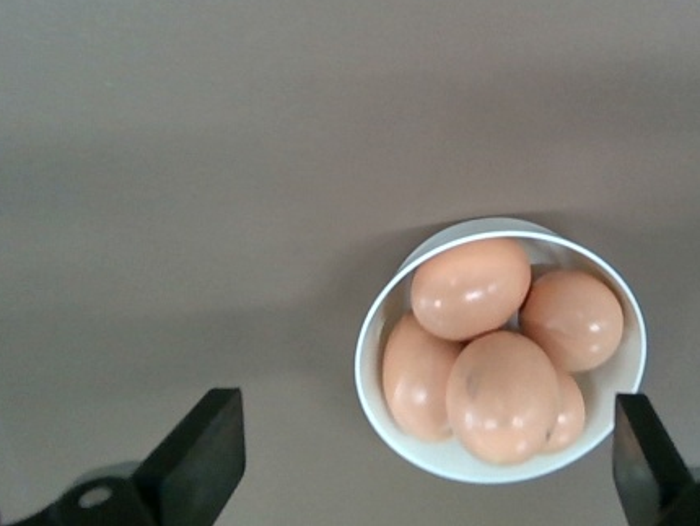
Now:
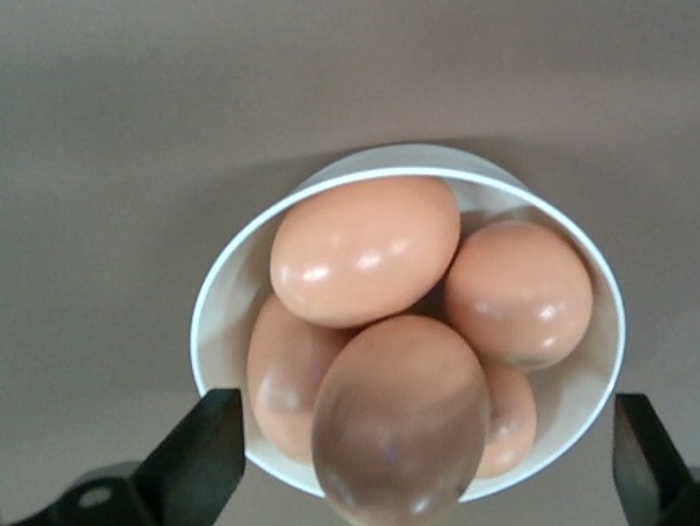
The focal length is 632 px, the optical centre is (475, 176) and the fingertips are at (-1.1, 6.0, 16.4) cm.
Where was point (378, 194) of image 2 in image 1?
[480, 251]
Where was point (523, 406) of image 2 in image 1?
[575, 399]
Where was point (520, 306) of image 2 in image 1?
[574, 324]
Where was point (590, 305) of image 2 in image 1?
[621, 324]
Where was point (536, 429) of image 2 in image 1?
[585, 417]
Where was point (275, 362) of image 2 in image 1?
[408, 368]
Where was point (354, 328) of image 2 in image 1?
[465, 340]
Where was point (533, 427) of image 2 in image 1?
[582, 416]
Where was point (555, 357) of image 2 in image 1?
[600, 360]
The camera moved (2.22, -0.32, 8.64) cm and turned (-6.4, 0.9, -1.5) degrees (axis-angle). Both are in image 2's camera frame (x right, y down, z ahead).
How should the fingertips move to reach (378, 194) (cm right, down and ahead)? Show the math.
In image 1: (480, 251)
Lens distortion: small
With the camera's turn undone = (480, 251) rotated by (6.4, -0.9, 1.5) degrees = (469, 180)
Parallax in x = 469 − 378 = 91 px
Pixels from centre = 469 − 475 = -6 px
Depth = (focal length × move right − pixels from centre × move ahead) / parallax = (632 × 2.22 − (-6) × 8.64) / 91 = (1403.04 − (-51.84)) / 91 = 1454.88 / 91 = 16.0 cm
Right of the camera = (x − centre x) × depth / focal length = (378 − 475) × 16.0 / 632 = -2.5 cm
Down from the camera = (y − centre y) × depth / focal length = (194 − 176) × 16.0 / 632 = 0.5 cm
From the fingertips = (right, down, depth) − fingertips = (-2.5, 0.5, 16.0) − (-1.1, 6.0, 16.4) = (-1.4, -5.5, -0.4) cm
Between the fingers? no
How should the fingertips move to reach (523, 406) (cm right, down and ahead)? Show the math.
In image 1: (575, 399)
Lens distortion: small
With the camera's turn undone = (575, 399) rotated by (6.4, -0.9, 1.5) degrees = (557, 324)
Parallax in y = 324 − 406 = -82 px
Pixels from centre = 324 − 176 = 148 px
Depth = (focal length × move down − pixels from centre × move ahead) / parallax = (632 × (-0.32) − 148 × 8.64) / (-82) = (-202.24 − 1278.72) / (-82) = -1480.96 / (-82) = 18.1 cm
Right of the camera = (x − centre x) × depth / focal length = (523 − 475) × 18.1 / 632 = 1.4 cm
Down from the camera = (y − centre y) × depth / focal length = (406 − 176) × 18.1 / 632 = 6.6 cm
From the fingertips = (right, down, depth) − fingertips = (1.4, 6.6, 18.1) − (-1.1, 6.0, 16.4) = (2.5, 0.6, 1.7) cm
Between the fingers? no
